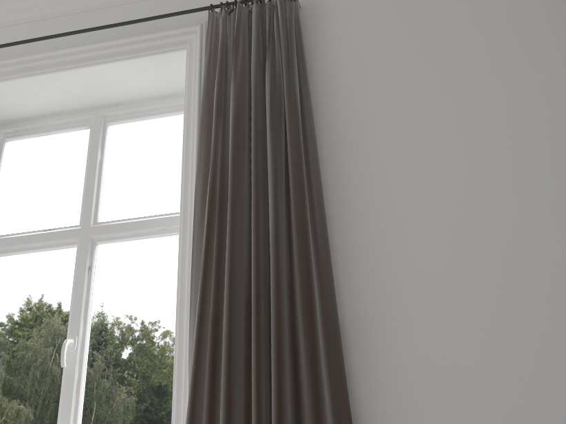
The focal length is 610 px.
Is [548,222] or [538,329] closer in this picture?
[538,329]

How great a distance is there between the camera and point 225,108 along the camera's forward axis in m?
2.29

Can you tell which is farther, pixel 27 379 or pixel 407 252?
pixel 27 379

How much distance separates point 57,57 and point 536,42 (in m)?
1.98

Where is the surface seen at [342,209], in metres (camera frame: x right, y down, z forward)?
(0.21, -0.01, 2.10)

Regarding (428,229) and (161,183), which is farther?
(161,183)

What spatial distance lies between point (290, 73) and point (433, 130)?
561 millimetres

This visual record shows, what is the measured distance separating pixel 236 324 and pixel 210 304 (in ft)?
0.40

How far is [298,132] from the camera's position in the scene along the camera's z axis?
212 cm

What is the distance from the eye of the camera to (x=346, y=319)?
1946 mm

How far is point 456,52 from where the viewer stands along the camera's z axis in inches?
88.3

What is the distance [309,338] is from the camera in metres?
1.82

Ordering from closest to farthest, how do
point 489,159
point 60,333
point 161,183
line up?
point 489,159, point 60,333, point 161,183

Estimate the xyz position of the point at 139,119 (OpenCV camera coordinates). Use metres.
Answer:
(-0.67, -0.44, 2.91)

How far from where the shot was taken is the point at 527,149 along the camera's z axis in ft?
6.66

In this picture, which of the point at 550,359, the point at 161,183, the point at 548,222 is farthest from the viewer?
the point at 161,183

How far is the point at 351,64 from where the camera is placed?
2328mm

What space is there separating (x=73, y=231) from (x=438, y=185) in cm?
160

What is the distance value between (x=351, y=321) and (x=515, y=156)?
785 mm

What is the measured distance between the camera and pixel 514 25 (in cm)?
223

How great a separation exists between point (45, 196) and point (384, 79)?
1.65 metres

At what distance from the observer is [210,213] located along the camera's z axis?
205 cm

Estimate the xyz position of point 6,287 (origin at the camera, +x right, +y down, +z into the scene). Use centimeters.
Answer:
(-121, 33, 272)
